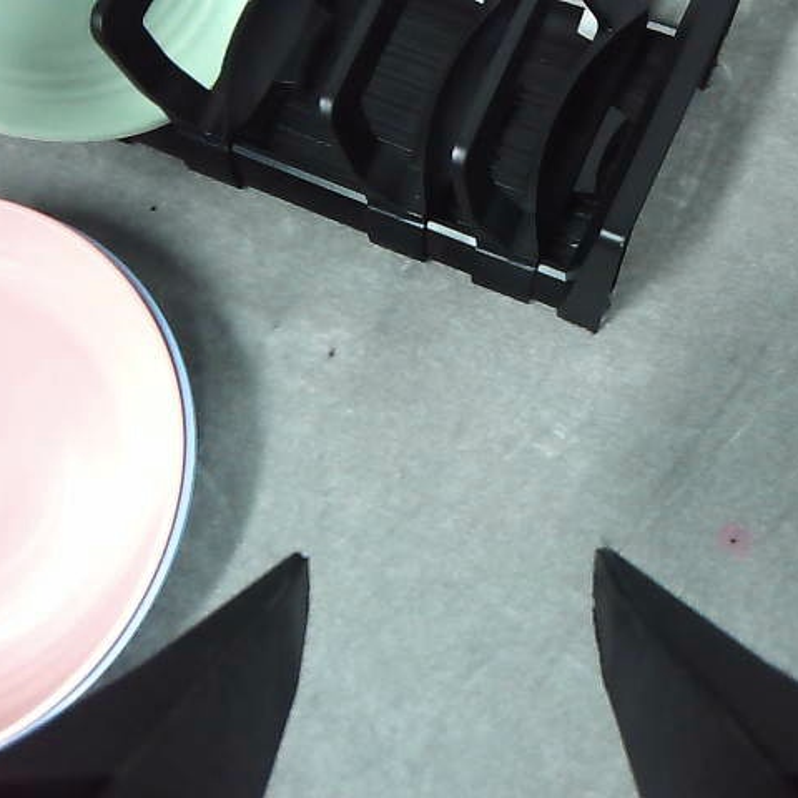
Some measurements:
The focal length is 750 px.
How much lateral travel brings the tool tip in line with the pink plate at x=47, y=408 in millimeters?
left by 153

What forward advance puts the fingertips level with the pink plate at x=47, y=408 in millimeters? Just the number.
163

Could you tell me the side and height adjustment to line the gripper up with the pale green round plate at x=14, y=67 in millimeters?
left by 147; up by 84

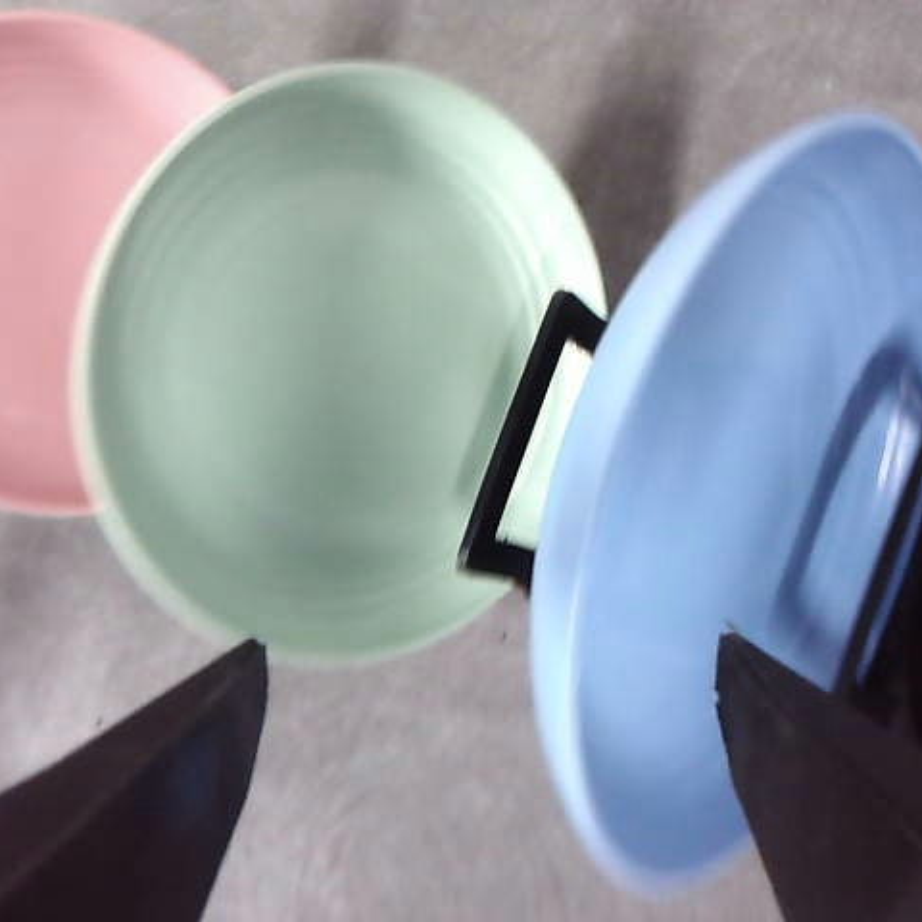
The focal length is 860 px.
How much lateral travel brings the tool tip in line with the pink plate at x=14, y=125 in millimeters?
left by 192

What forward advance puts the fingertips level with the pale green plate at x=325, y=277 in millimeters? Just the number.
201

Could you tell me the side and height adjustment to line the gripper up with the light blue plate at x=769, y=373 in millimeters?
right by 73; up by 10

